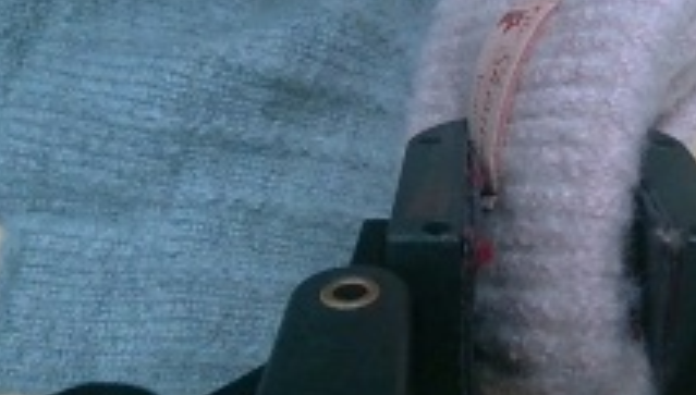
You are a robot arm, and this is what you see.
Input: Which is nearer in depth, the spot at x=318, y=171 or the pale lilac cuff at x=615, y=14?
Output: pale lilac cuff at x=615, y=14
Input: Which is more close to camera, the spot at x=615, y=171 or the point at x=112, y=96?
Output: spot at x=615, y=171
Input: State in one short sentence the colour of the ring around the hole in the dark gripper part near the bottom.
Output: The ring is a brassy gold colour.
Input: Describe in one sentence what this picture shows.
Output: A dark gripper holds a fuzzy, pale knitted item with a small printed tag above a blue textured cloth.
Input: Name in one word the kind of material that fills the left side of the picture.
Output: Fabric
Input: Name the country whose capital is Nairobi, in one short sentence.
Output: Nairobi is the capital of Kenya.
